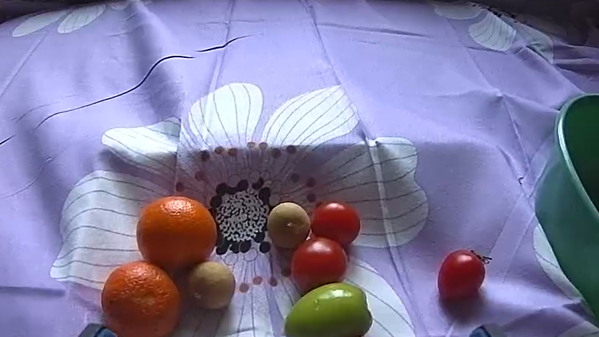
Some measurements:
Is the yellow-green round fruit located at [211, 285] too wide for gripper fingers that max out at 1.3 cm?
=> Yes
which direction does the yellow-green round fruit located at [211, 285] need to be dragged to reach the green fruit located at [328, 316], right or left?
=> Right
